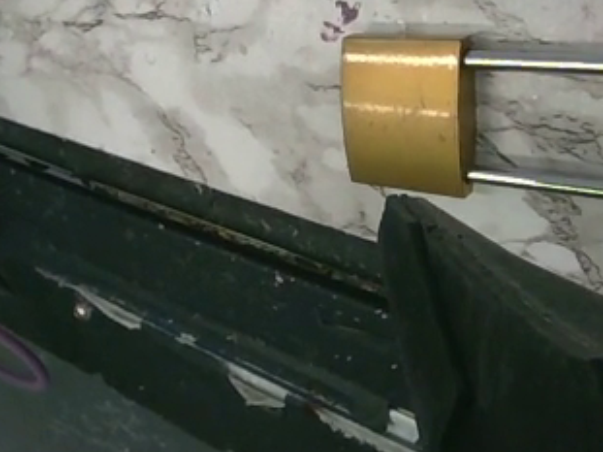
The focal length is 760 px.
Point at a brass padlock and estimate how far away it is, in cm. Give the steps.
Pixel: (408, 88)
Edge pixels: (517, 186), (520, 50)
Apparent span = sqrt((520 - 517)^2 + (186 - 50)^2) = 136 px
Physical span ≈ 4.6 cm
Distance = focal length * physical span / apparent span = 760 * 4.6 / 136 = 25.7 cm
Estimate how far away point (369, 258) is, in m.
0.318
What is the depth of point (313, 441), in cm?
36.2
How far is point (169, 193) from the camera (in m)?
0.388
